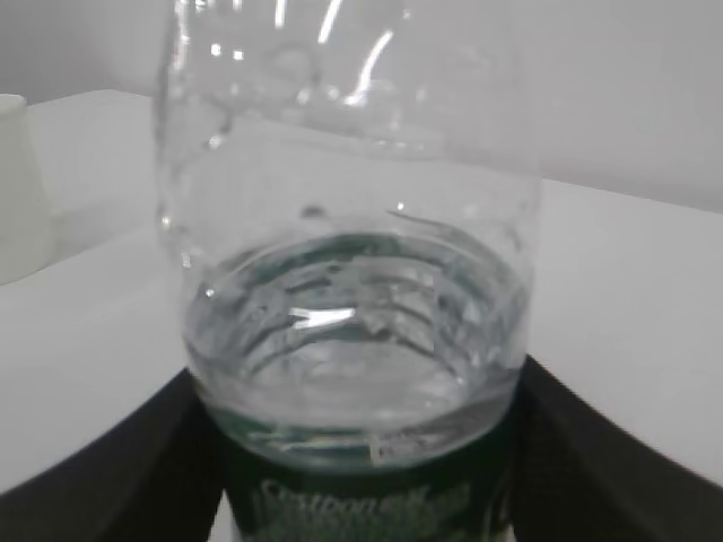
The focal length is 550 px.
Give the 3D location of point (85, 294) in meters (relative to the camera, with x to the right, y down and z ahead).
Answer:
(-0.143, 0.022, 0.287)

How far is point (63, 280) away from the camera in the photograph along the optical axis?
0.30 m

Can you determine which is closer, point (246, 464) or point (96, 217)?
point (246, 464)

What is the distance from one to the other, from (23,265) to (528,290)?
0.877 ft

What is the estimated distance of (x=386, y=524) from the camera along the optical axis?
0.08 m

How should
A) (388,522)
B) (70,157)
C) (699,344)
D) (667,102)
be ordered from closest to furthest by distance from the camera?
(388,522), (699,344), (667,102), (70,157)

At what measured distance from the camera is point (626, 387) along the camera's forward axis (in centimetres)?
20.2

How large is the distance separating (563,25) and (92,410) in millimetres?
318

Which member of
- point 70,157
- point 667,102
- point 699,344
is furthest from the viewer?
point 70,157

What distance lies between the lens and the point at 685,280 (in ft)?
0.83

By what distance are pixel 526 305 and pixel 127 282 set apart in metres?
0.20

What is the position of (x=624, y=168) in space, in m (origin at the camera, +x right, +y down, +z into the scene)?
(0.161, -0.051, 0.346)

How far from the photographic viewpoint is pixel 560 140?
0.36 meters

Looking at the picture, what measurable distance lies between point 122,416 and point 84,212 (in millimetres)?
217

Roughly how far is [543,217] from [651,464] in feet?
0.86

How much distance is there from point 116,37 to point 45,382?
21.35 inches

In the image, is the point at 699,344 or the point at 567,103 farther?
the point at 567,103

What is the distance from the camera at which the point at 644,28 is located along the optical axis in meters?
0.30

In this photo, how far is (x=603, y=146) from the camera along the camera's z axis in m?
0.35

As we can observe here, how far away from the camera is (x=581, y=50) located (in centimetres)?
33.2

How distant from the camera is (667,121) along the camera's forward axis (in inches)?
12.41

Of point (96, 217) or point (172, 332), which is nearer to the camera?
point (172, 332)

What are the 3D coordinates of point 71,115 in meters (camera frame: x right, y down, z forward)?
(-0.322, -0.148, 0.615)
